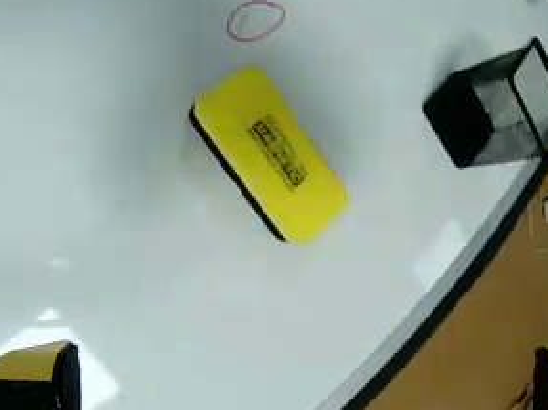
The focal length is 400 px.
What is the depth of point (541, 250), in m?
1.702
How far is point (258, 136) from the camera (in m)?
0.236
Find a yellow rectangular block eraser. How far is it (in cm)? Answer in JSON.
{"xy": [245, 121], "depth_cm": 23.3}
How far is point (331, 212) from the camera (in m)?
0.255
